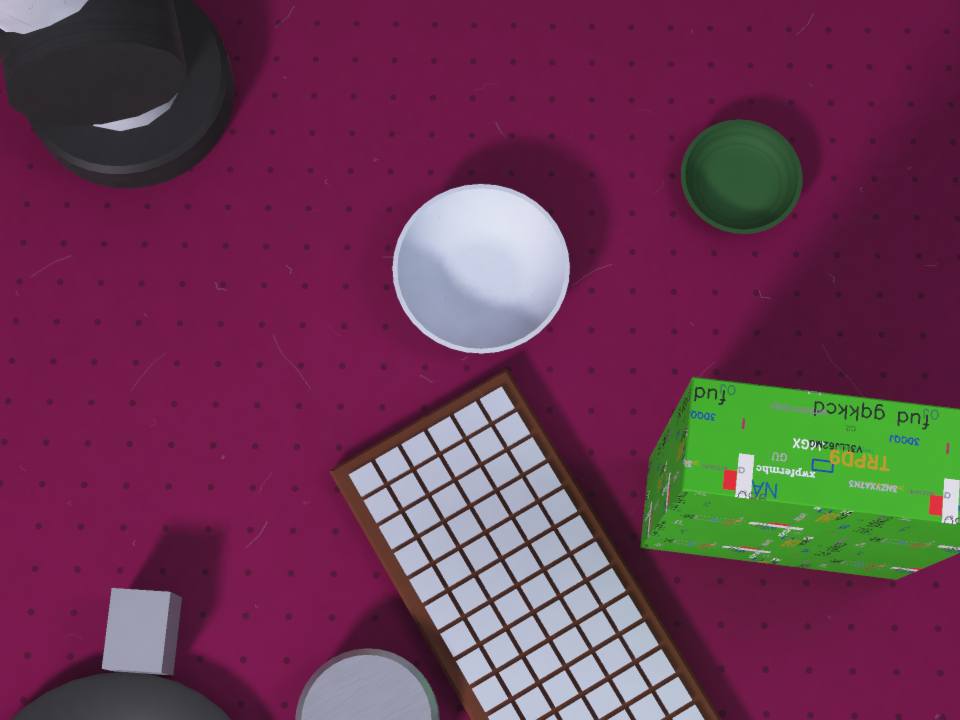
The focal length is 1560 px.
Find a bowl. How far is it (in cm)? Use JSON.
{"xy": [481, 268], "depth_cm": 101.6}
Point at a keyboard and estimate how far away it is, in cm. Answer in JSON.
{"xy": [514, 569], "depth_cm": 95.6}
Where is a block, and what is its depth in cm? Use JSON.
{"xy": [142, 631], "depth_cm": 93.0}
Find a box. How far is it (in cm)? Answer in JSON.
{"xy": [805, 480], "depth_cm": 75.8}
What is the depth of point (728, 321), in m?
1.01
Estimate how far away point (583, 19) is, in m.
1.06
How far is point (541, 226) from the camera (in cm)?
100.3
